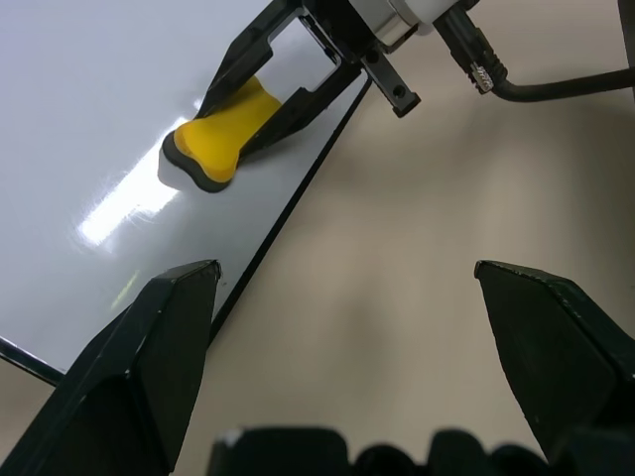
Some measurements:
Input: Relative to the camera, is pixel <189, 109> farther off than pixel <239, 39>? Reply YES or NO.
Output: YES.
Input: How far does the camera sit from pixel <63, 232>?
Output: 163 millimetres.
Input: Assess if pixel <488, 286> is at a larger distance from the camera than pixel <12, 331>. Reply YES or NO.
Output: NO.
